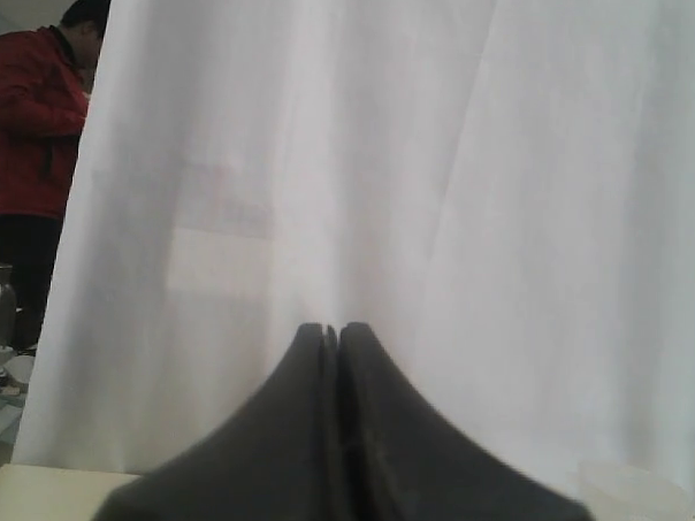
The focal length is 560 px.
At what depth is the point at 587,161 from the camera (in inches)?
28.34

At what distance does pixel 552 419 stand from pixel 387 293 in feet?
0.927

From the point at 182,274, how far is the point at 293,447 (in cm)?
58.7

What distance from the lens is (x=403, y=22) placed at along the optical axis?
65.1cm

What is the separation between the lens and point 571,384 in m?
0.750

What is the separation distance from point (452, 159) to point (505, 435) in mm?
355

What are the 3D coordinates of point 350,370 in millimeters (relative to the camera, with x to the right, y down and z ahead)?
(0, 18, 96)

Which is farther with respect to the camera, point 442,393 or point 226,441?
point 442,393

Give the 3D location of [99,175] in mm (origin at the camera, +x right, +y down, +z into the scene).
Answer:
(-261, -90, 595)

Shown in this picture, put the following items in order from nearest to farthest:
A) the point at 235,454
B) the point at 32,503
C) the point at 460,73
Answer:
the point at 235,454
the point at 32,503
the point at 460,73

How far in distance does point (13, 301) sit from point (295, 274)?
535 mm

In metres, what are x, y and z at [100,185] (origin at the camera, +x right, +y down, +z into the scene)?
(-0.261, -0.079, 0.598)

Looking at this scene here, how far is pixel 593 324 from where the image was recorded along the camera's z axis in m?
0.747

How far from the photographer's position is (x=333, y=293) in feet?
2.184

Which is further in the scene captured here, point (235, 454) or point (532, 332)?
point (532, 332)

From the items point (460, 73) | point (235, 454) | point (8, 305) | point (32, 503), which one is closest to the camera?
point (235, 454)

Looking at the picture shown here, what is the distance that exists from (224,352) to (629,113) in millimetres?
583

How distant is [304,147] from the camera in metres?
0.642

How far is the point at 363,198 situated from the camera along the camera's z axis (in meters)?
0.662

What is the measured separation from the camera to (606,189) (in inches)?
28.75

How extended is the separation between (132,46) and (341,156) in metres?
0.250

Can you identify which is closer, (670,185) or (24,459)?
(24,459)

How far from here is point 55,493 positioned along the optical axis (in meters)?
0.583
